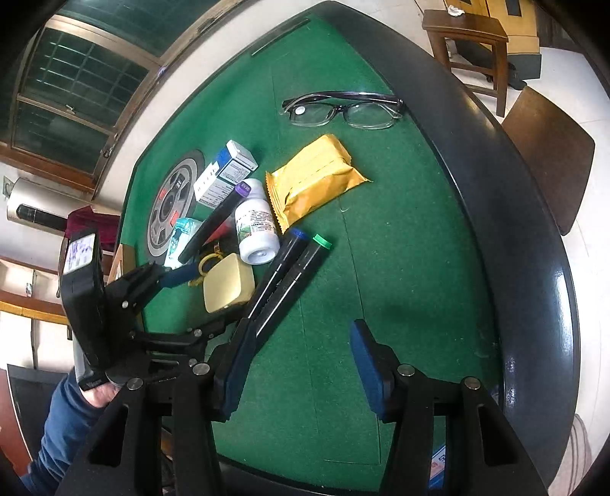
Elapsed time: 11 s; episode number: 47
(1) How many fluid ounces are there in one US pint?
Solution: 16 US fluid ounces.
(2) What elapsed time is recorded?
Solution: 11 s
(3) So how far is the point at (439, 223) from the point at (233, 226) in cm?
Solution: 18.4 centimetres
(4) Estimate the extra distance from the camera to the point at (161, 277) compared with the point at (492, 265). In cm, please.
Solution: 9.4 centimetres
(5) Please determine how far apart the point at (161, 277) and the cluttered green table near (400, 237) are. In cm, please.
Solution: 21.7 centimetres
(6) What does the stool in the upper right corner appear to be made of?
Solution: Brown wood.
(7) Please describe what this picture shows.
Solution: A black gripper is positioned over a green-topped table with a dark rim, on which various small items are gathered, while a person's hand and blue sleeve are visible at the lower left.
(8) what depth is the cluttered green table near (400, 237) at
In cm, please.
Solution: 15.1 centimetres
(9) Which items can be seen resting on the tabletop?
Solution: Eyeglasses, a yellow packet, a small box, a white bottle, markers, and a roll of tape or reel-like disc are among the items visible.
